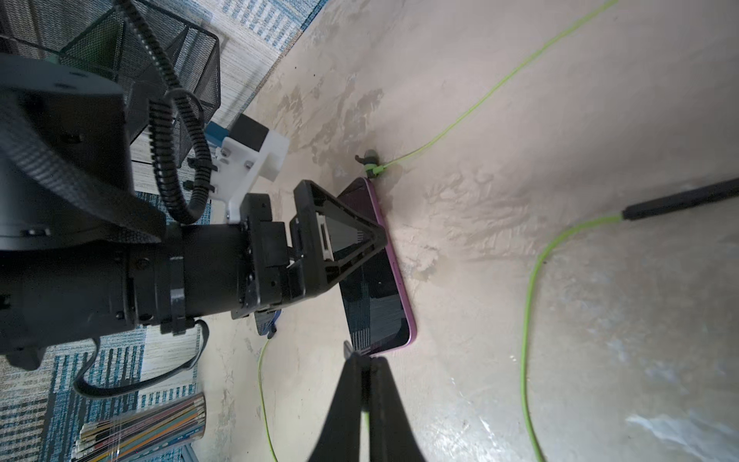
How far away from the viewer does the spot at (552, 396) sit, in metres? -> Approximately 0.139 m.
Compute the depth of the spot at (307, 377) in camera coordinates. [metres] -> Somewhere near 0.301 m.
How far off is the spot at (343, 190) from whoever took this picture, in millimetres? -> Somewhere near 290 mm.
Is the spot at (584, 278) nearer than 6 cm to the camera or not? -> No
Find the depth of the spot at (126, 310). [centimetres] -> Approximately 13.8 cm.
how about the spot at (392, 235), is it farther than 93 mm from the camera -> Yes
